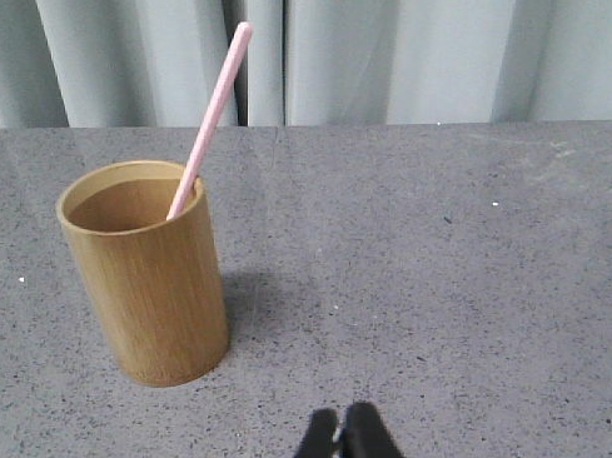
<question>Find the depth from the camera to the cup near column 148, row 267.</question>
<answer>345 mm</answer>
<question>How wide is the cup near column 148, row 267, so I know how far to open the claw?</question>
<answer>78 mm</answer>
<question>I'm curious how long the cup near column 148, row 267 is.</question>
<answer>146 mm</answer>
